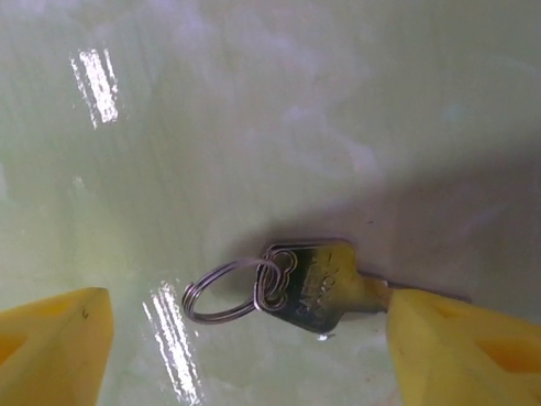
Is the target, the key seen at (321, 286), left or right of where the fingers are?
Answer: Relative to the end effector, the key seen at (321, 286) falls on the right.
